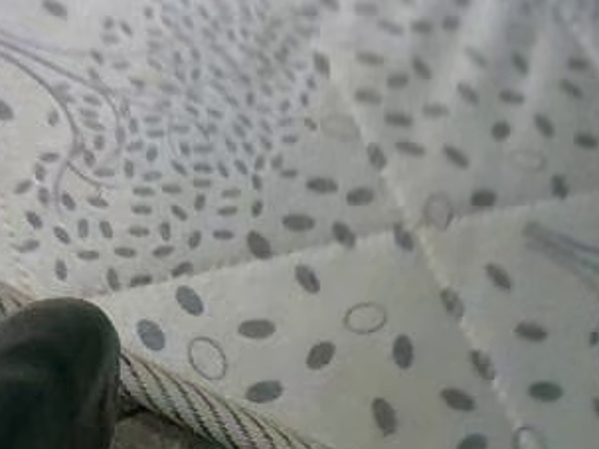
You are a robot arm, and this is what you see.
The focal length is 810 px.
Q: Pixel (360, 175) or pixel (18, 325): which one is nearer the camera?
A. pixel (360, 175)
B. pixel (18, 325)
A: B
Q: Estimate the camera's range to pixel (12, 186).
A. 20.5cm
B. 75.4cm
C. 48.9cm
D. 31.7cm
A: A
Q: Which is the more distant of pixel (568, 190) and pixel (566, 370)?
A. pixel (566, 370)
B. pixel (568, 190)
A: B
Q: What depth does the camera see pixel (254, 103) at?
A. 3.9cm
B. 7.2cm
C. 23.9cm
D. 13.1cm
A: C
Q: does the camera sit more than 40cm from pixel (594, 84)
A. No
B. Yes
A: A
